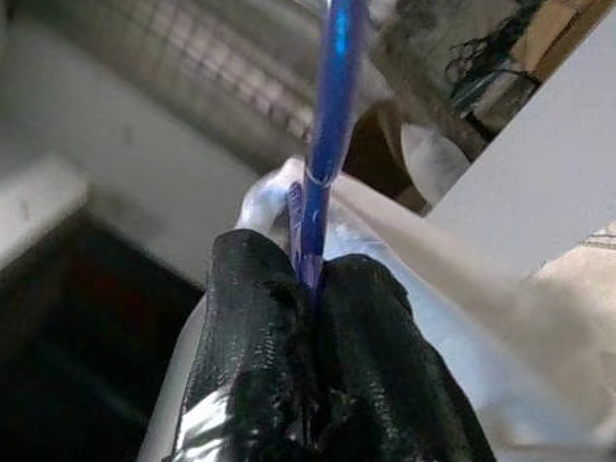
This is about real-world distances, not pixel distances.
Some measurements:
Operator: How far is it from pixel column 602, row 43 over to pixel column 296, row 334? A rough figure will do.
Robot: Approximately 22 inches.
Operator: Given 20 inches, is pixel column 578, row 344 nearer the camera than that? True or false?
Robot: True.
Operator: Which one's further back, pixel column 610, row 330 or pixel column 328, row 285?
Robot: Pixel column 610, row 330.
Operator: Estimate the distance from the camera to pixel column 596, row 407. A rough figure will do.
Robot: Approximately 10 inches.
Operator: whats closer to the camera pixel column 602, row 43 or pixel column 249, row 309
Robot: Pixel column 249, row 309.
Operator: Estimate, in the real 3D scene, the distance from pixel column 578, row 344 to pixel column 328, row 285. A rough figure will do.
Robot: Approximately 10 inches.
